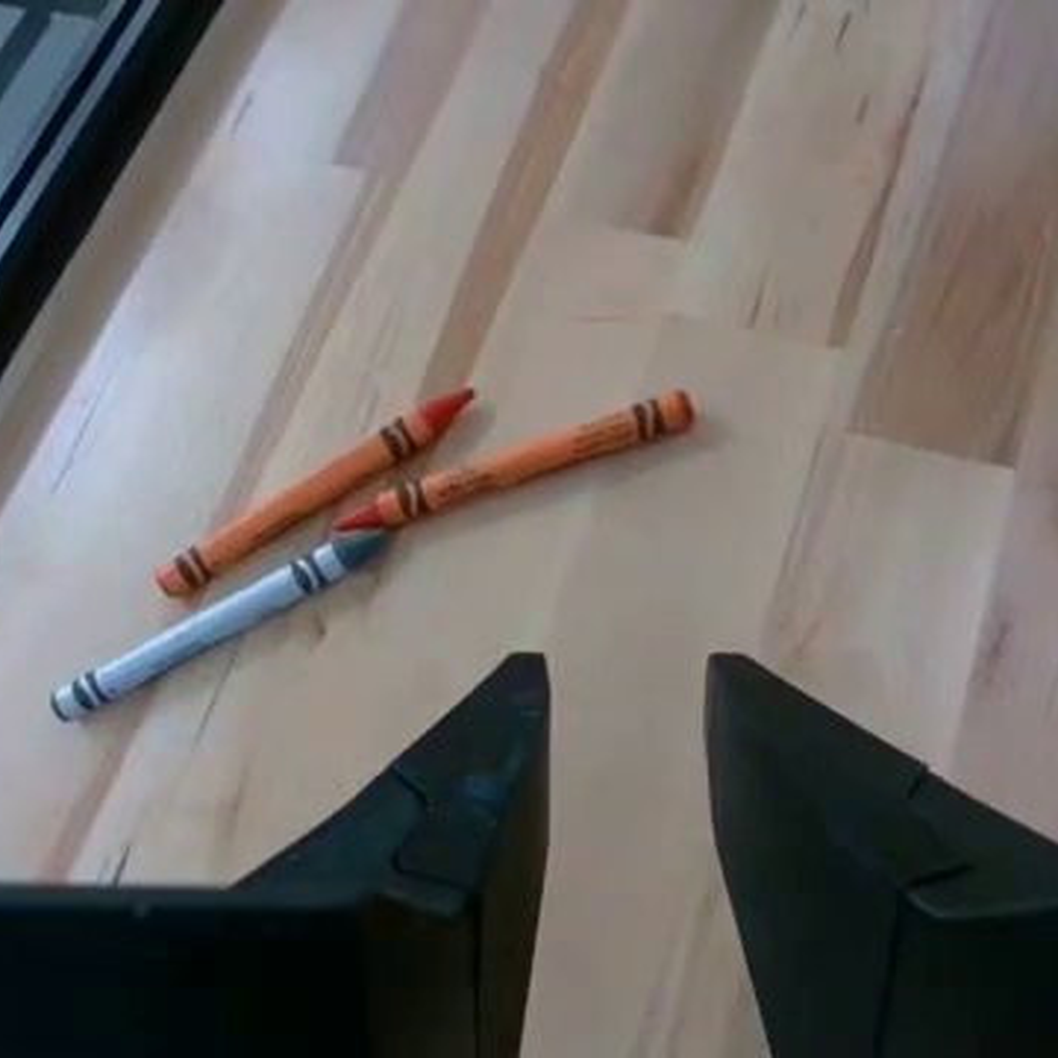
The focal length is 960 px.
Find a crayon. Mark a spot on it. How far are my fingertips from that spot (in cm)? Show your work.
Where the fingertips would meet: pixel (638, 703), depth: about 11.0 cm
Crayon: pixel (656, 415), depth: about 22.9 cm
Ahead = object depth - fingertip depth = 22.9 - 11.0 = 11.9 cm
Right of the fingertips: about 1.5 cm
Down from the fingertips: about -4.8 cm
Distance = sqrt(ahead^2 + right^2 + down^2) = sqrt(11.9^2 + 1.5^2 + (-4.8)^2) = 12.9 cm
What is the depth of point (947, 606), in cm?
20.7
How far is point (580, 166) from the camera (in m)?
0.27
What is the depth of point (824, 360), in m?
0.23
